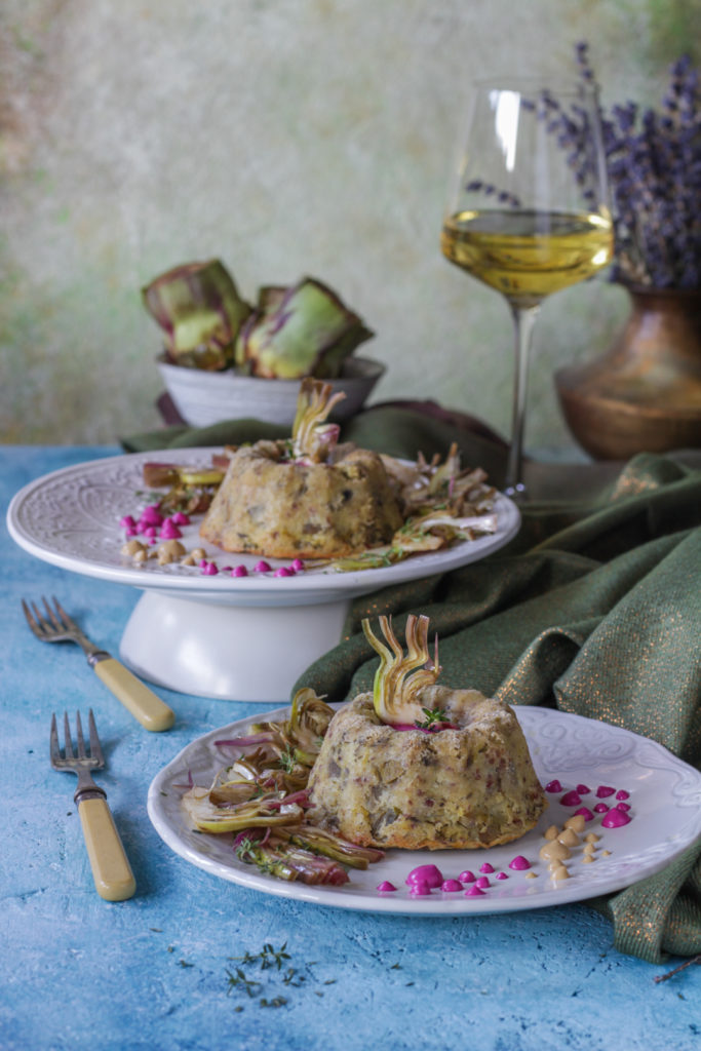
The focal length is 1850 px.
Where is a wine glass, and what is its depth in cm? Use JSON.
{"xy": [529, 207], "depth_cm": 97.5}
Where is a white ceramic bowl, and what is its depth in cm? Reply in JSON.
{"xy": [259, 393], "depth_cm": 105.8}
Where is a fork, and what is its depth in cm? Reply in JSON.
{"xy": [93, 812], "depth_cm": 71.4}
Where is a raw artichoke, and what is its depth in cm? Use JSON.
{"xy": [299, 334], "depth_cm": 107.7}
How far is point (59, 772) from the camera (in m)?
0.764
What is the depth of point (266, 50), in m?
1.423
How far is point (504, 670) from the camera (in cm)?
82.1
